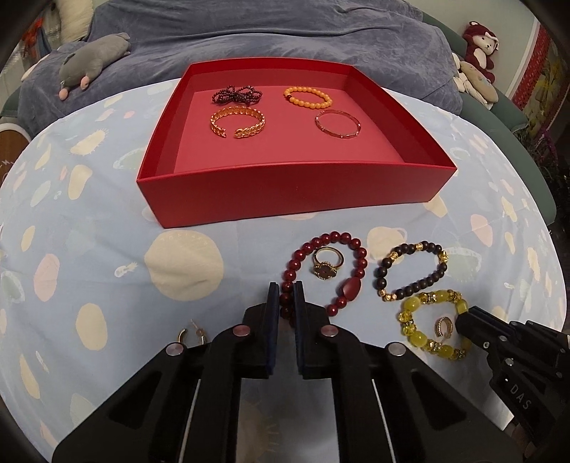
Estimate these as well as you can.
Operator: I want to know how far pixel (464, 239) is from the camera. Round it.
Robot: 17 centimetres
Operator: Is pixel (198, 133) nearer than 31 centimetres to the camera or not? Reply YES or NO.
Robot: YES
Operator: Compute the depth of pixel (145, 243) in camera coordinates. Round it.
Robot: 13 centimetres
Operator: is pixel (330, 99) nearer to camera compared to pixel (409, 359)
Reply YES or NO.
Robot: NO
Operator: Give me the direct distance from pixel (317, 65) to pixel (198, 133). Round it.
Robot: 21 centimetres
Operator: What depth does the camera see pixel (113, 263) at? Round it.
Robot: 12 centimetres
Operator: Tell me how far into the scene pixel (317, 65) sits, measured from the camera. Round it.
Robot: 25 centimetres
